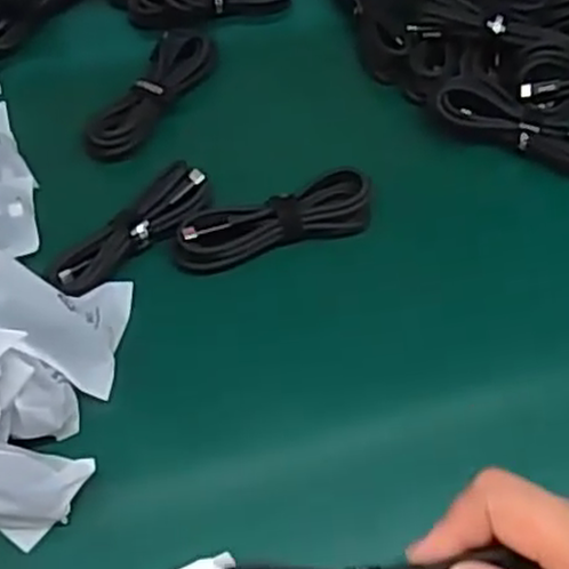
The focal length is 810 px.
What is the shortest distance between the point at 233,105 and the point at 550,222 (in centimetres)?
21.4

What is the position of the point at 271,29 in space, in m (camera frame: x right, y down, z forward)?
(-0.009, -0.178, 0.563)

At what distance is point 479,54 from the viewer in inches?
20.47

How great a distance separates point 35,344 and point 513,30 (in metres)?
0.343

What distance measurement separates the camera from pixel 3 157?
0.467 meters

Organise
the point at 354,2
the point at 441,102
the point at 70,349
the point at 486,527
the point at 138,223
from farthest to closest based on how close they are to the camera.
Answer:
the point at 354,2, the point at 441,102, the point at 138,223, the point at 70,349, the point at 486,527

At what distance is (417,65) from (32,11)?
0.251 metres

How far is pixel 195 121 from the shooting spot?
1.700 ft

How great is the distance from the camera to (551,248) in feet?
1.657

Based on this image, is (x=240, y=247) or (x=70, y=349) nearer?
(x=70, y=349)

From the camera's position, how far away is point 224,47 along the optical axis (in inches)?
21.62

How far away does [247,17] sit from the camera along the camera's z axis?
56.0 cm

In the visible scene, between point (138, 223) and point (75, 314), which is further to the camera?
point (138, 223)

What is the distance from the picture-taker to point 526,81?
0.489 m

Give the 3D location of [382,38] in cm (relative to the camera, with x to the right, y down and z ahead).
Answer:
(6.4, -16.0, 52.7)

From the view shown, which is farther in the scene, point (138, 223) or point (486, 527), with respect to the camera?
point (138, 223)

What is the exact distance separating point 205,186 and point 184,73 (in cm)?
8.8

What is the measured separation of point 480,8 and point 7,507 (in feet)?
1.305

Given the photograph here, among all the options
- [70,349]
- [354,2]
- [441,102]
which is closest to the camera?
[70,349]

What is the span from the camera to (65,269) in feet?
1.438

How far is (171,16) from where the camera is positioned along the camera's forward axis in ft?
1.764

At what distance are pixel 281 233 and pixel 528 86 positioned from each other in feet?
0.583

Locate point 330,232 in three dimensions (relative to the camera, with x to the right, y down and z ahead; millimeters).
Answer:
(27, -30, 466)
